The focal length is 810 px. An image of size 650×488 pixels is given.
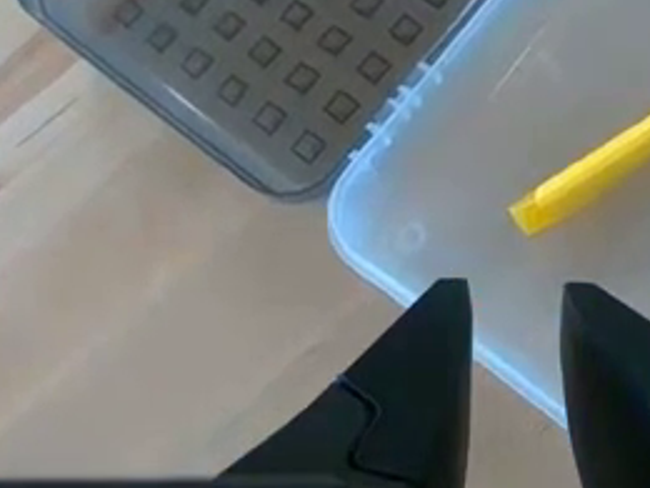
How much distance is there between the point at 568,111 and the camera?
249mm

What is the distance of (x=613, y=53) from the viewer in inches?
9.82

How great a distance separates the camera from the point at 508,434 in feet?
0.77

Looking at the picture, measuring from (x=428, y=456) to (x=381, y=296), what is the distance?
0.18 meters

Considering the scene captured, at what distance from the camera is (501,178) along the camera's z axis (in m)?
0.25

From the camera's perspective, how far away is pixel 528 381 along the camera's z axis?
23.4 cm

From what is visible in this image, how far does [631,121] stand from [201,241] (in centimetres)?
14.3

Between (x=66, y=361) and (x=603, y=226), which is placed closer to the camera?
(x=603, y=226)

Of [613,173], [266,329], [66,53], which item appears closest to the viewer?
[613,173]

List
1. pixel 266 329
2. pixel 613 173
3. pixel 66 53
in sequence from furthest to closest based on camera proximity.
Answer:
pixel 66 53 > pixel 266 329 > pixel 613 173

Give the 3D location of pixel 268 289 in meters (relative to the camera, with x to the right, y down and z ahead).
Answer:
(-0.016, 0.014, 0.262)

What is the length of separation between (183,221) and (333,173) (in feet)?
0.17

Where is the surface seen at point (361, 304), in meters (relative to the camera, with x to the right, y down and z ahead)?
(0.012, 0.018, 0.254)

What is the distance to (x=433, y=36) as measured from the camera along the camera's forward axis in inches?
10.43

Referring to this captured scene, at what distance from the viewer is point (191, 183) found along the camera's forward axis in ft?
0.91

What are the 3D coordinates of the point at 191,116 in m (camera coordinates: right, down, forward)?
(-0.044, -0.043, 0.280)

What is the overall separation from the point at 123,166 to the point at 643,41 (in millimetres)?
178

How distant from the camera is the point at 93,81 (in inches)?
11.58

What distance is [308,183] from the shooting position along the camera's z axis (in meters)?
0.27

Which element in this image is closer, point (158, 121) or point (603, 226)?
point (603, 226)

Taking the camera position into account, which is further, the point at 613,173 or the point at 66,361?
the point at 66,361

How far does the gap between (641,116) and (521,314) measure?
0.07 meters
